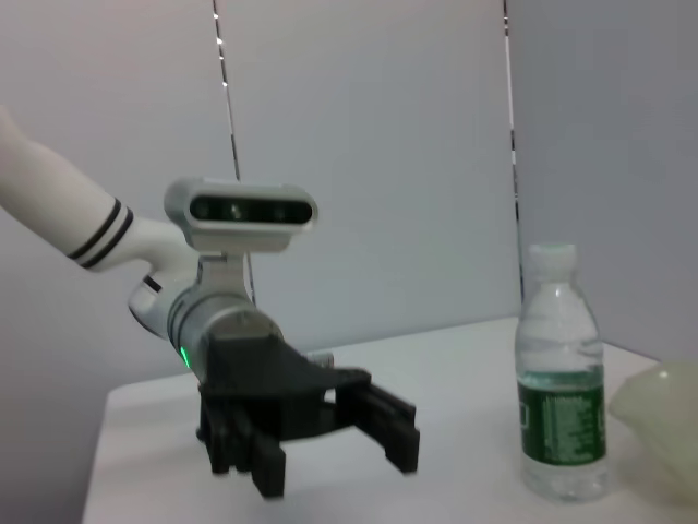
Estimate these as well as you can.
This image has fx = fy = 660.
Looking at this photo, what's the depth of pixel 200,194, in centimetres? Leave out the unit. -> 36.7
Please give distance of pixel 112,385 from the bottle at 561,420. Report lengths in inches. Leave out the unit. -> 23.9
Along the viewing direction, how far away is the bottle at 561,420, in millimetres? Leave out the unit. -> 454
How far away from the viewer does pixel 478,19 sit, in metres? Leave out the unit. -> 0.919
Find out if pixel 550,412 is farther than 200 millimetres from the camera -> Yes
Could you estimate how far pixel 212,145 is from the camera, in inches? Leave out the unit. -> 33.4
